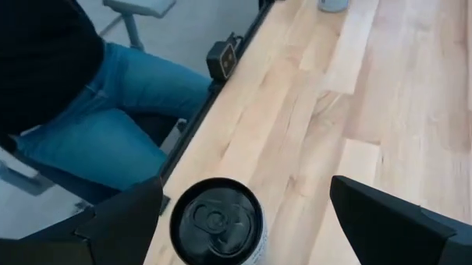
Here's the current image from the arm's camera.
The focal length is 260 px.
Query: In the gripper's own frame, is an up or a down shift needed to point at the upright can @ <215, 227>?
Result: Move the gripper down.
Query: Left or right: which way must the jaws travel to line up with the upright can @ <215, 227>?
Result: I'm going with left.
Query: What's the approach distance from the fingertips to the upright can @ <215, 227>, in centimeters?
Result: The upright can @ <215, 227>: 2.0 cm.
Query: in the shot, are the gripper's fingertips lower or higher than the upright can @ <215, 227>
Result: The gripper's fingertips are higher in the shot.
